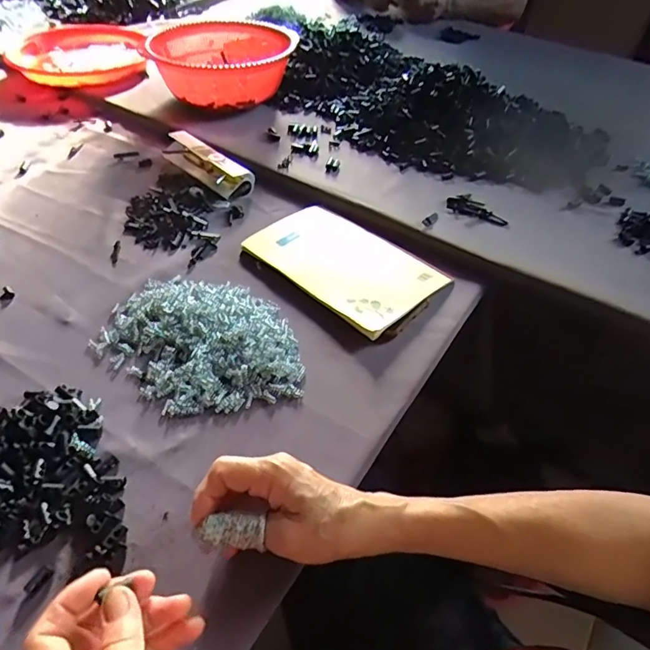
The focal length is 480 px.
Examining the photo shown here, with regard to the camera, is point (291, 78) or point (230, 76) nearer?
point (230, 76)

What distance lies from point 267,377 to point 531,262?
0.330m

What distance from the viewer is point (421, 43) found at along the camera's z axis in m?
1.188

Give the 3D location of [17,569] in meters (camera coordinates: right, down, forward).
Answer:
(-0.210, 0.167, 0.331)

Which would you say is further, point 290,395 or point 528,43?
point 528,43

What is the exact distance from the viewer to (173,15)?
1.173m

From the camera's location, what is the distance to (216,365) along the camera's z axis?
443 mm

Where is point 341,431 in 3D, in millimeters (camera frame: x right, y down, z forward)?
(14, 92, 418)

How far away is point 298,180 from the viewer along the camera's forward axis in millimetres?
673

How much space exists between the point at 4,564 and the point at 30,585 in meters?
0.033

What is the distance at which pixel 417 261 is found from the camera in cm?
56.5

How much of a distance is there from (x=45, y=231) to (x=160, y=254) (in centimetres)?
15.4

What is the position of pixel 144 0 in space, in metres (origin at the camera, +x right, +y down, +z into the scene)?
(-0.428, -0.770, 1.149)

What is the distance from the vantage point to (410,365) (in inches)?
18.31

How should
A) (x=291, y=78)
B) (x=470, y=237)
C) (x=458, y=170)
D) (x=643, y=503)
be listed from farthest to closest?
1. (x=291, y=78)
2. (x=458, y=170)
3. (x=470, y=237)
4. (x=643, y=503)

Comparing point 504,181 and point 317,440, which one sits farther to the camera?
point 504,181

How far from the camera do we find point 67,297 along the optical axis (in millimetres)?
520

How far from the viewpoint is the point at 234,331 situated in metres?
0.461

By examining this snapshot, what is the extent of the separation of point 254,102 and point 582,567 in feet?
2.461

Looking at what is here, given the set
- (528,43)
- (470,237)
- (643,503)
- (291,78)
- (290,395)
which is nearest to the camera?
(643,503)

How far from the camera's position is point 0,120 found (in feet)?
2.622

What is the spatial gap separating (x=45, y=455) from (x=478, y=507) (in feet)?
1.072

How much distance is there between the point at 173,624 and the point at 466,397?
2.153ft
